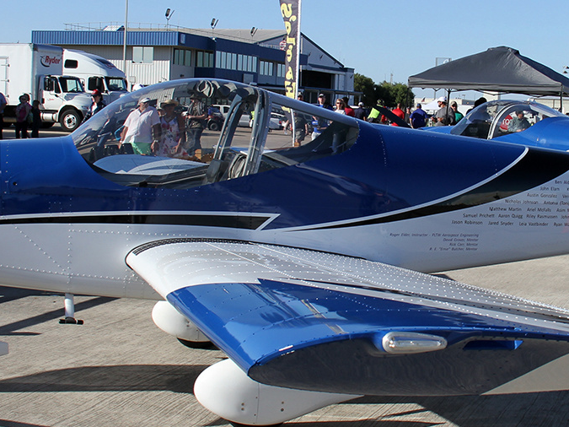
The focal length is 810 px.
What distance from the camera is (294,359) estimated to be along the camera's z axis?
2552 millimetres

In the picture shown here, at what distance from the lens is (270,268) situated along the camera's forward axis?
13.2 ft

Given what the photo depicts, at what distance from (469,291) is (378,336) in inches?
57.3

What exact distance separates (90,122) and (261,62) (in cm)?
6173

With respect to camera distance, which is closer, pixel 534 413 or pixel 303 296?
pixel 303 296

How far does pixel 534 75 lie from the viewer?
2243 cm

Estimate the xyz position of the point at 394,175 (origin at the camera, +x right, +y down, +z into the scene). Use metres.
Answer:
(0.69, -0.23, 4.98)

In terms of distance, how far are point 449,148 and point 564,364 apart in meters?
2.71

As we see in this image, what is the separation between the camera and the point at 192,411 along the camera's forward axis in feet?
14.7

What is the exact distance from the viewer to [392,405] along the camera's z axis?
15.2 ft

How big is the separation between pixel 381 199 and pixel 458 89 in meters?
19.1

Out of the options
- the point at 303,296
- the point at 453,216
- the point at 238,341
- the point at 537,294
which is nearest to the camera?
the point at 238,341

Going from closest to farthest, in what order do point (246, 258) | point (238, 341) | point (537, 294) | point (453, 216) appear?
point (238, 341), point (246, 258), point (453, 216), point (537, 294)

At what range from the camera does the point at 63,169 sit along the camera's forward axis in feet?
15.6

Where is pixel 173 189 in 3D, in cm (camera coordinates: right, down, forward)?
(-62, -13, 476)

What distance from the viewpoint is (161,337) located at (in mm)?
5886

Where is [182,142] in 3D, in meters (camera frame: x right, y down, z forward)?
(-0.57, -0.41, 4.78)

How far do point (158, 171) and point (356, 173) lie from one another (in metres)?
1.16

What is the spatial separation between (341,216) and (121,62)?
53.8 meters

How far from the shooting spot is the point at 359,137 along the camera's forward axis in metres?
5.03

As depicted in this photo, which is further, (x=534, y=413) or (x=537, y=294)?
(x=537, y=294)

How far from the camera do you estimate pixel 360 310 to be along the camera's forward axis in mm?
3060

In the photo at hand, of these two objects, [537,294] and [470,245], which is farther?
[537,294]
